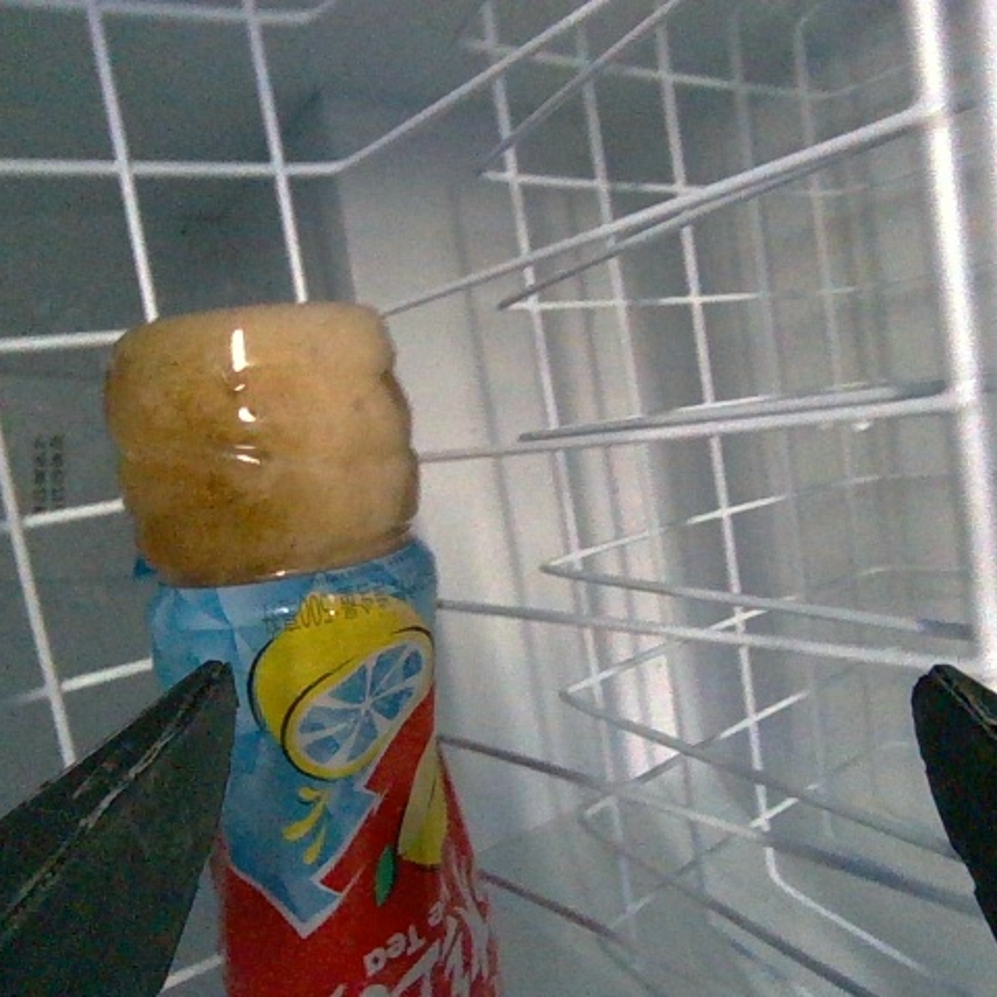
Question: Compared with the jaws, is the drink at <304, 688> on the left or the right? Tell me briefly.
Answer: left

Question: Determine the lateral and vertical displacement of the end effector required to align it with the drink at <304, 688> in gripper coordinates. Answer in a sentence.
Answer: It's 0.043 m to the left and 0.031 m down in the gripper's frame.

